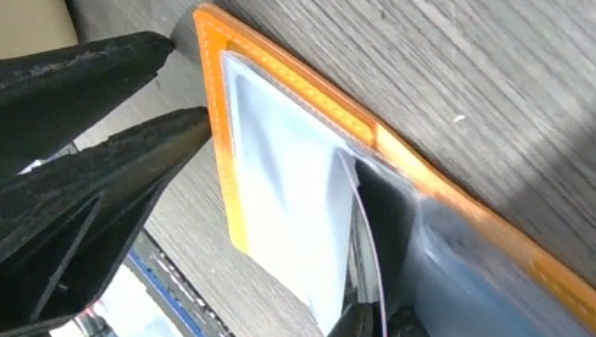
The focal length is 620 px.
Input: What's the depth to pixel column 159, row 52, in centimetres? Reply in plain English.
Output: Pixel column 159, row 52 has a depth from the camera of 19.5 cm.
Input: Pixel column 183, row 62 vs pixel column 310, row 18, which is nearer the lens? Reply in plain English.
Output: Of pixel column 310, row 18 and pixel column 183, row 62, the one nearer the lens is pixel column 310, row 18.
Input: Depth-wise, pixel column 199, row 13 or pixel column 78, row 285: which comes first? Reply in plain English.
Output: Depth-wise, of pixel column 199, row 13 and pixel column 78, row 285, the nearer is pixel column 199, row 13.
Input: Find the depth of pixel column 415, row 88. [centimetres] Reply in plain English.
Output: In camera coordinates, pixel column 415, row 88 has a depth of 11.8 cm.
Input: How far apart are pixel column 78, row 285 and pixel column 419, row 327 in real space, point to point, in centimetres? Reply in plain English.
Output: Pixel column 419, row 327 lies at a distance from pixel column 78, row 285 of about 12.3 cm.
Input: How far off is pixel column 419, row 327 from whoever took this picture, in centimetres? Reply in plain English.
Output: The camera is separated from pixel column 419, row 327 by 12.0 cm.
